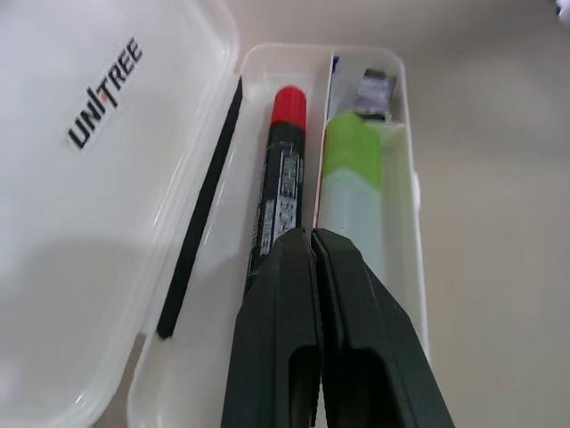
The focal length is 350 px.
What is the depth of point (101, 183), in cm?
10.9
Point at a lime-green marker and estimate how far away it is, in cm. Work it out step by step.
Position in the image: (351, 187)
Opposite edges: (321, 198), (381, 196)
Span in pixels = sqrt((381 - 321)^2 + (198 - 196)^2) = 60 px
Actual span: about 2.3 cm
Depth = focal length * actual span / span in pixels = 350 * 2.3 / 60 = 13.4 cm
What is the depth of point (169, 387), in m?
0.11
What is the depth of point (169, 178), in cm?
13.6
